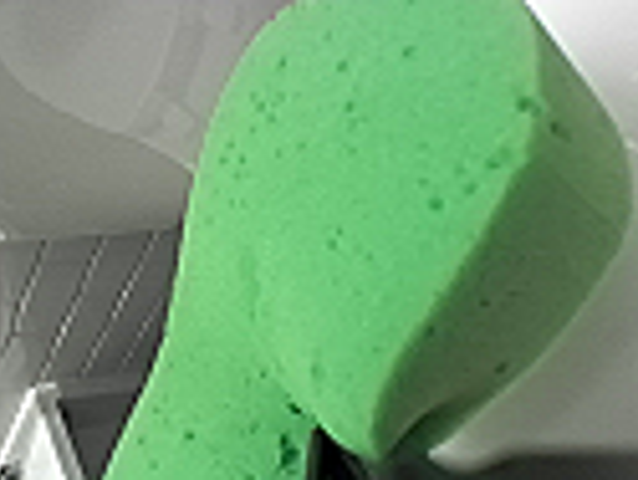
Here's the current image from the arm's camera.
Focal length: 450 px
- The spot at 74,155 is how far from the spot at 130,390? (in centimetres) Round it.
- I get 70 cm.
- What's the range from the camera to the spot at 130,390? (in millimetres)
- Looks like 891 mm.
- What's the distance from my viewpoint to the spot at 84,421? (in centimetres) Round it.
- About 87 cm from the camera.
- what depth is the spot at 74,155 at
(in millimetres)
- It's 337 mm away.
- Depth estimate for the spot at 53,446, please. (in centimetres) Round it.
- Maybe 71 cm.
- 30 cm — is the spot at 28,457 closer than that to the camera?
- No.
